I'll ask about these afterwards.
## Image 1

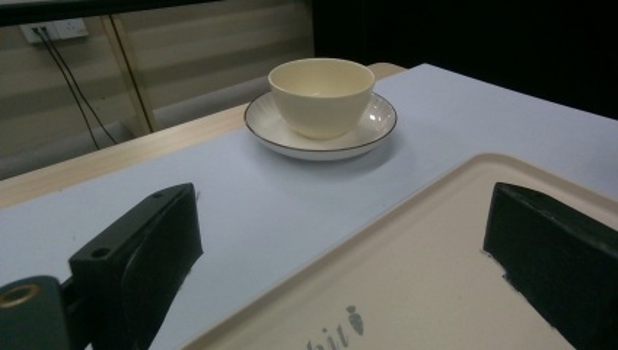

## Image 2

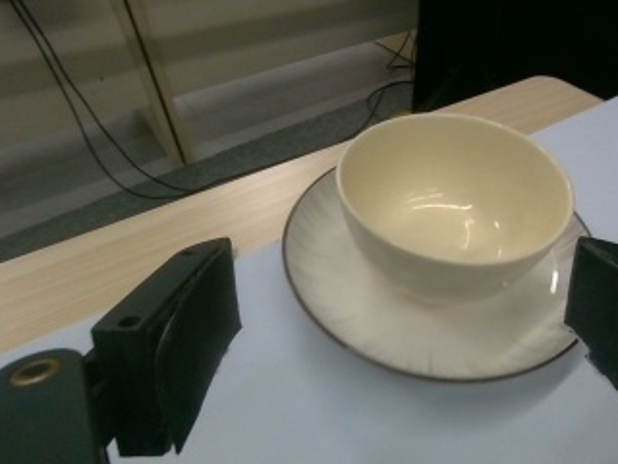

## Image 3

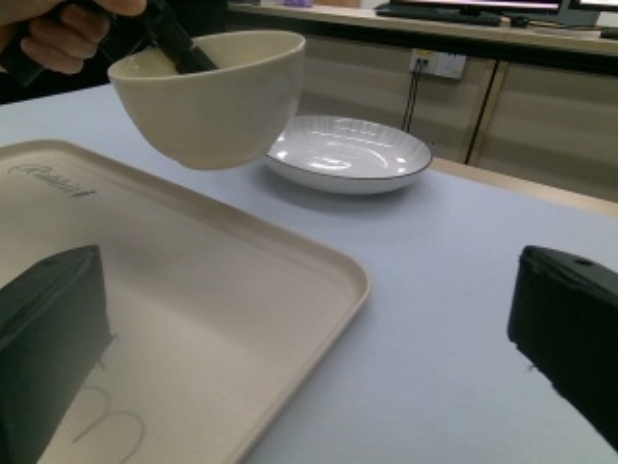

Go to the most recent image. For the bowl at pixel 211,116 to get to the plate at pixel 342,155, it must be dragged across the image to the right.
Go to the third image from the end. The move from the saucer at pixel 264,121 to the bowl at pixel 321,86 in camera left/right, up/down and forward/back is 72 millimeters to the right, 47 millimeters up and 10 millimeters forward.
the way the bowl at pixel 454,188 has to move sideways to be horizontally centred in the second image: left.
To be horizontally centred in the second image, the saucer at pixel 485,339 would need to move left.
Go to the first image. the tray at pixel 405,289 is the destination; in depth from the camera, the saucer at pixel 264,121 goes closer
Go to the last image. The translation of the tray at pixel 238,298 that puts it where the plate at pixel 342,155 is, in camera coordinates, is 99 millimeters to the right, 125 millimeters up and 202 millimeters forward.
